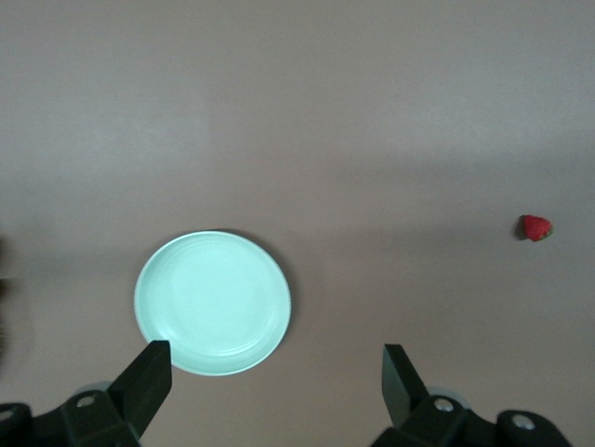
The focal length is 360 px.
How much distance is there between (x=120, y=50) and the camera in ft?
1.38

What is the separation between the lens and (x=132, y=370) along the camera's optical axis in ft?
0.40

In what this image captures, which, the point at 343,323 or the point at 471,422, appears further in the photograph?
the point at 343,323

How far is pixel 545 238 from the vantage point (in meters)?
0.50

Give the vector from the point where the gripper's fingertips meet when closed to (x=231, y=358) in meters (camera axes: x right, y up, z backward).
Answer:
(-0.085, -0.119, -0.332)

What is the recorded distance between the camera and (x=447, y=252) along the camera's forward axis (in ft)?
1.61

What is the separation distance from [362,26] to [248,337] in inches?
16.63

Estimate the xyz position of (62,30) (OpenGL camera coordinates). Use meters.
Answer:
(-0.275, 0.228, -0.414)

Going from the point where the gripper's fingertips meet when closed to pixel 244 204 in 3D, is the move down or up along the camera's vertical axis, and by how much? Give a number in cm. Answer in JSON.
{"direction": "up", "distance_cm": 9.2}

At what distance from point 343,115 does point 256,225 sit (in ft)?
0.59

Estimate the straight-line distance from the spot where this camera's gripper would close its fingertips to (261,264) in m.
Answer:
0.31

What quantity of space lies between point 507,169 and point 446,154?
0.283 ft

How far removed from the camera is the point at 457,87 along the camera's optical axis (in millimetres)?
448

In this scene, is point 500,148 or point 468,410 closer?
point 468,410

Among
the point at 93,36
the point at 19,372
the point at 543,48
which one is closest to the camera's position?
the point at 93,36

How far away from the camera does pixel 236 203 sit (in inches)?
18.29

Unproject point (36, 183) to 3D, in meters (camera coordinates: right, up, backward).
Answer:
(-0.331, 0.055, -0.448)

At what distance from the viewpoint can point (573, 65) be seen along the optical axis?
1.480ft

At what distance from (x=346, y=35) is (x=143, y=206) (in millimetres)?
328

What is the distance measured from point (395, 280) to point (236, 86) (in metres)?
0.33

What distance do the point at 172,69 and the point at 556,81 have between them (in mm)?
479

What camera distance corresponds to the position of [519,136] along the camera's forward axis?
1.526ft

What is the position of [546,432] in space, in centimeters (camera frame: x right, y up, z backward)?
(6.3, -5.3, -9.2)

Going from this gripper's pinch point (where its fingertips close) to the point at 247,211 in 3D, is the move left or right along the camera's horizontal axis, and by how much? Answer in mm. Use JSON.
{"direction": "left", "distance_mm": 58}

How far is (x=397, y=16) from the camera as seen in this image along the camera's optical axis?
428 millimetres

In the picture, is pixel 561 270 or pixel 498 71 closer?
pixel 498 71

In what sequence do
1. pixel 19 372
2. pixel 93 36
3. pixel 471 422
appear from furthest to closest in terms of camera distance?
pixel 19 372, pixel 93 36, pixel 471 422
